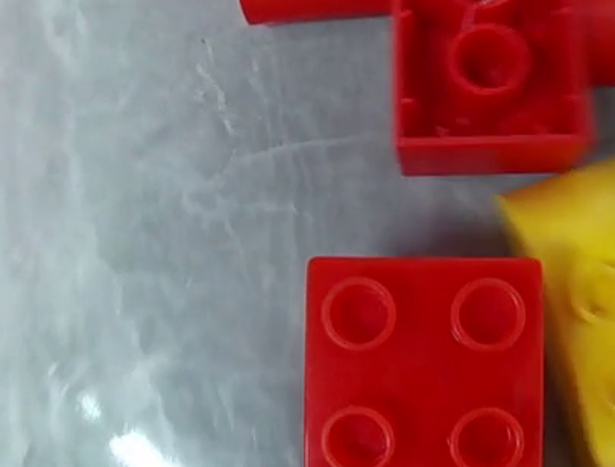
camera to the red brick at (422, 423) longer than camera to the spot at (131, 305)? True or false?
false

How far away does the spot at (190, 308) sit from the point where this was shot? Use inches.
5.0 in

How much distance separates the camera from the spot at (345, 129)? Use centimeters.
12.6 cm

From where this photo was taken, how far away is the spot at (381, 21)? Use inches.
5.1 in

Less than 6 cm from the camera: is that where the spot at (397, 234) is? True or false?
false

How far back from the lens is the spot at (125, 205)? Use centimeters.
13.4 cm

